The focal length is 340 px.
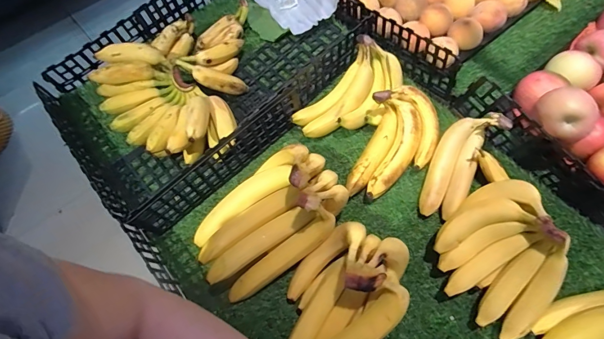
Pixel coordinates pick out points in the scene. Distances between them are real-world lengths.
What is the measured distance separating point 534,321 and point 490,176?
0.23 m

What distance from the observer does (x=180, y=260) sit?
610 millimetres

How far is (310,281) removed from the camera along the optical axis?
0.57 metres

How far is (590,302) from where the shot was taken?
1.620ft

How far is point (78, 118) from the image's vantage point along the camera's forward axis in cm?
71.6

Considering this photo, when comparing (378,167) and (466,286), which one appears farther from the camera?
(378,167)

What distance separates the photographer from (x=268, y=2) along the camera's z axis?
80.6cm

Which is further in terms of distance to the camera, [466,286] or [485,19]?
[485,19]

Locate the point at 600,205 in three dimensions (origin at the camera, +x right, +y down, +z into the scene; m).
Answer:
(0.471, 0.057, 0.539)

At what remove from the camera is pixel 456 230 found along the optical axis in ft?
1.74

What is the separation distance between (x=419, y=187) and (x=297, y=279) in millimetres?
279

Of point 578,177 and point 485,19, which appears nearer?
point 578,177

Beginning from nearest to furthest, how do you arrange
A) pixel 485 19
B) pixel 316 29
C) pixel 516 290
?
pixel 516 290 → pixel 485 19 → pixel 316 29

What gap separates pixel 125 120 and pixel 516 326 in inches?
29.04

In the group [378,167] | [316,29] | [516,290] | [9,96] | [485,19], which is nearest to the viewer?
[516,290]

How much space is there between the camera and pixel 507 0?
69.7cm

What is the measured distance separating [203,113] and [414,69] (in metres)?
0.42

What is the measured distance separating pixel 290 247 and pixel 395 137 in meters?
0.27

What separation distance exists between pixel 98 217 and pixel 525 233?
1503 millimetres

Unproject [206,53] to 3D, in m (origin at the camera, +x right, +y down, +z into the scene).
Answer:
(-0.195, -0.238, 0.699)

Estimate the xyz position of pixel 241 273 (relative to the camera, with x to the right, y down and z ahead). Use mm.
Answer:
(-101, 173, 568)

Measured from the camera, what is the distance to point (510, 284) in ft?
1.67

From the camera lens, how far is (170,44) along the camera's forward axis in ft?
2.45
